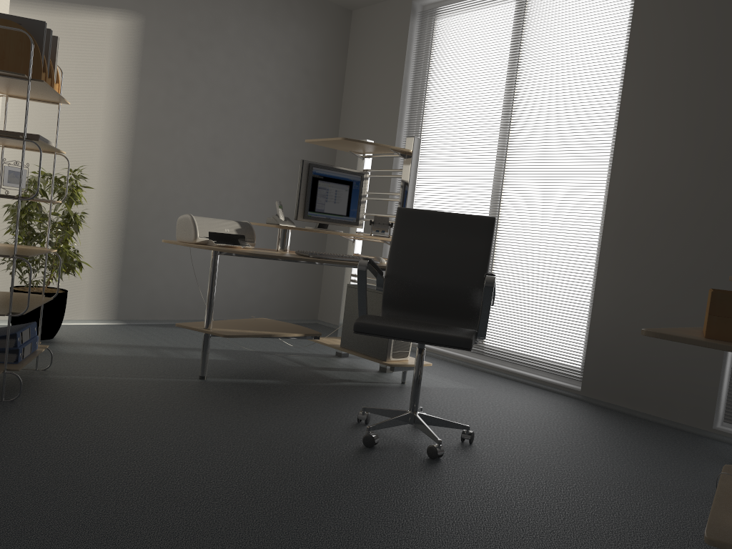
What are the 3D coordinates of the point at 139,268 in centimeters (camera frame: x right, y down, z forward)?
(-176, -5, 493)

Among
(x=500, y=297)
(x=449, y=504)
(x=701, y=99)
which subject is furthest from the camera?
(x=500, y=297)

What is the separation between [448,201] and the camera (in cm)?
525

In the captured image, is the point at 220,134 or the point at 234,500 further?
the point at 220,134

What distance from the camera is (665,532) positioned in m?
2.15

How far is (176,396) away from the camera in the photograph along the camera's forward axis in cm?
310

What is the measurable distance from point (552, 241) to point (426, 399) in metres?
1.53

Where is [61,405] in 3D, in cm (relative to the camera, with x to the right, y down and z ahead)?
(-132, 57, 275)

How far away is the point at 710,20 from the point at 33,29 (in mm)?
3556

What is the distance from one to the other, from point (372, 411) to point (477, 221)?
3.39ft

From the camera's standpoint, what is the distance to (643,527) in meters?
2.17

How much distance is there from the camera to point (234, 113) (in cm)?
532

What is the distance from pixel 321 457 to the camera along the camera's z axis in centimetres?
248

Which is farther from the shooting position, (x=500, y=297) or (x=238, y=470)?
(x=500, y=297)

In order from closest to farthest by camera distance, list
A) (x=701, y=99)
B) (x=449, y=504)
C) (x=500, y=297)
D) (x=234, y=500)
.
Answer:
(x=234, y=500) < (x=449, y=504) < (x=701, y=99) < (x=500, y=297)

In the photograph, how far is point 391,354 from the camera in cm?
388

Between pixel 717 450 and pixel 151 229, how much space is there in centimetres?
408

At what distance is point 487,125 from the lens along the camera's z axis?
499cm

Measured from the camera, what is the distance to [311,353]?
458 cm

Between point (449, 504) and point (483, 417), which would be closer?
point (449, 504)

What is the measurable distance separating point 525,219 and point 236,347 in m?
2.30

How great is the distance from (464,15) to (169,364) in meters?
3.50

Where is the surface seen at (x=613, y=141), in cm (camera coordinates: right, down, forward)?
(163, -87, 418)
